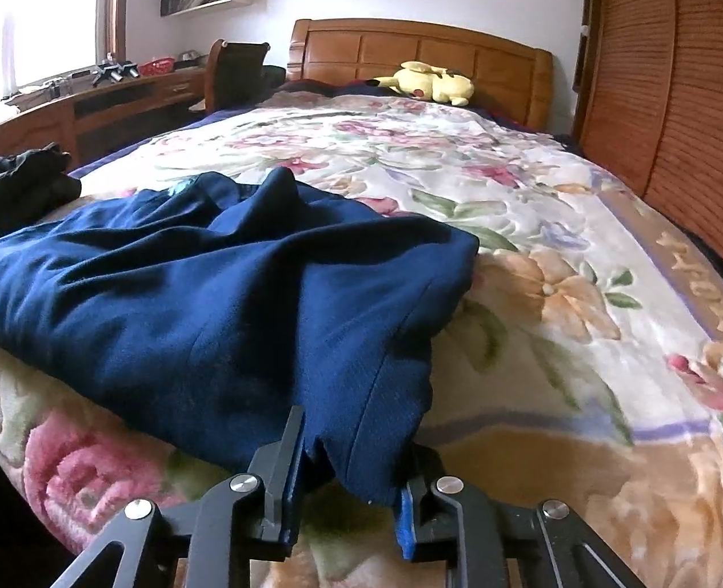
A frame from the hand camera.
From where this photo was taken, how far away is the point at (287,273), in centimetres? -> Looks like 17.3 cm.
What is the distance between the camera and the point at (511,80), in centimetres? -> 148.0 cm, roughly.
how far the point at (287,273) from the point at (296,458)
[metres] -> About 0.105 m, straight-line.
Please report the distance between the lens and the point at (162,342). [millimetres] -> Roughly 136 mm.
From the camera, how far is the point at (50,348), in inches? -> Around 5.0 in.
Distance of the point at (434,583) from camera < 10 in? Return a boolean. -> True
